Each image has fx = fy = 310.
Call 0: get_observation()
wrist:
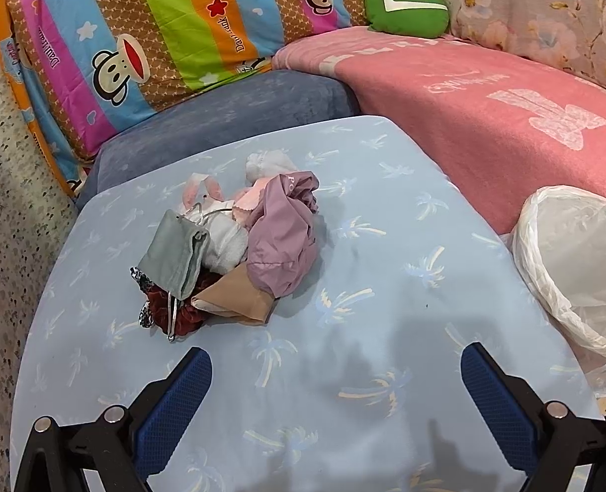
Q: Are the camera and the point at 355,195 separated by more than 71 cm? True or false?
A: false
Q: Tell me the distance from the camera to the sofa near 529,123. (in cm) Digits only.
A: 35.9
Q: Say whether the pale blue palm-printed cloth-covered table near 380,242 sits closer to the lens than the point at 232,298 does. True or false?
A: false
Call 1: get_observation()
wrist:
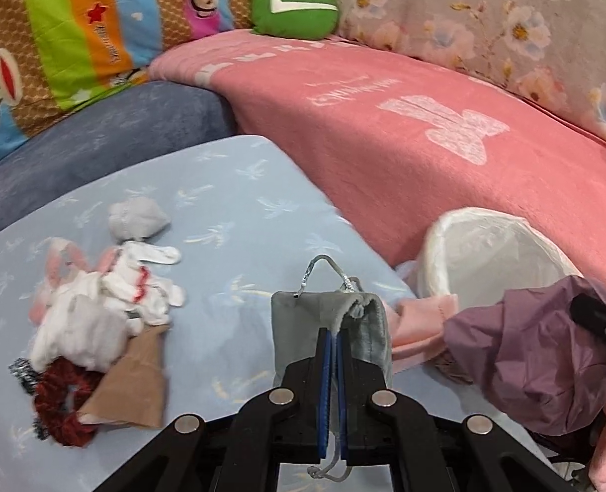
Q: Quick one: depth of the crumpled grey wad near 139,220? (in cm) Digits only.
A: 28.9
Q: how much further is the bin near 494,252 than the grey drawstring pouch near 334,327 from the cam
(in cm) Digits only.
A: 25.7
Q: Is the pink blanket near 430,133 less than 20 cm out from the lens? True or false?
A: false
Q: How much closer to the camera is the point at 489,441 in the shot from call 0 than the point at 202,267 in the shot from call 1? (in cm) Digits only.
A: 14.1
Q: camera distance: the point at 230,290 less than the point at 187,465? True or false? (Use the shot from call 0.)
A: false
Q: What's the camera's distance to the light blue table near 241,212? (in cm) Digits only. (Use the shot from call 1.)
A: 35.1
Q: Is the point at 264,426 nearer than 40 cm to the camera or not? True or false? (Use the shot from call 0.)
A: true
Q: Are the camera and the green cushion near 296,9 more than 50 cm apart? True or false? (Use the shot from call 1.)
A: true
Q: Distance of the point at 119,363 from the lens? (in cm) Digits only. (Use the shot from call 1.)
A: 19.3
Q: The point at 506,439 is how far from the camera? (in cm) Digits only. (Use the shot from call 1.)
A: 5.0
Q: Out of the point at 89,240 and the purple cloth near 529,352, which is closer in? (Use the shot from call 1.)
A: purple cloth near 529,352
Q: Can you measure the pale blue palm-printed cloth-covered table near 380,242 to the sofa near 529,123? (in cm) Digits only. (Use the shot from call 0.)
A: 34.3
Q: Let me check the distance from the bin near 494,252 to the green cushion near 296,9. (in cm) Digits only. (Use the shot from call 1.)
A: 108.5
